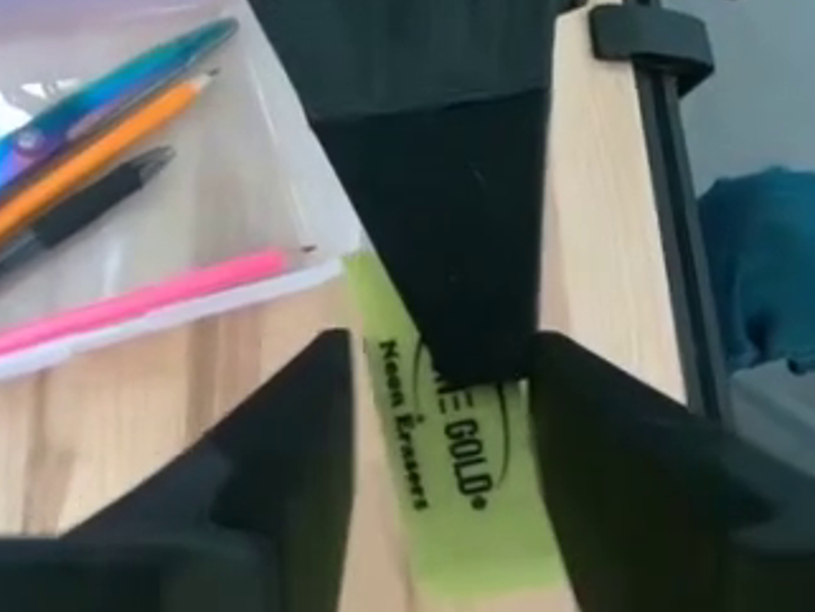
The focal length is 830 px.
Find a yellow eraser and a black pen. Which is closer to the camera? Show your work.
Yellow eraser: at (455, 427), depth ≈ 10.3 cm
Black pen: at (90, 204), depth ≈ 26.2 cm
Compare the depths: 10.3 < 26.2
Answer: yellow eraser
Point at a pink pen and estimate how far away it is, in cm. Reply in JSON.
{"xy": [257, 267], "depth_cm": 27.1}
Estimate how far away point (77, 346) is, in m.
0.247
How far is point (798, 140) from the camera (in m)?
1.209
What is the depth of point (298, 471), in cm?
6.8
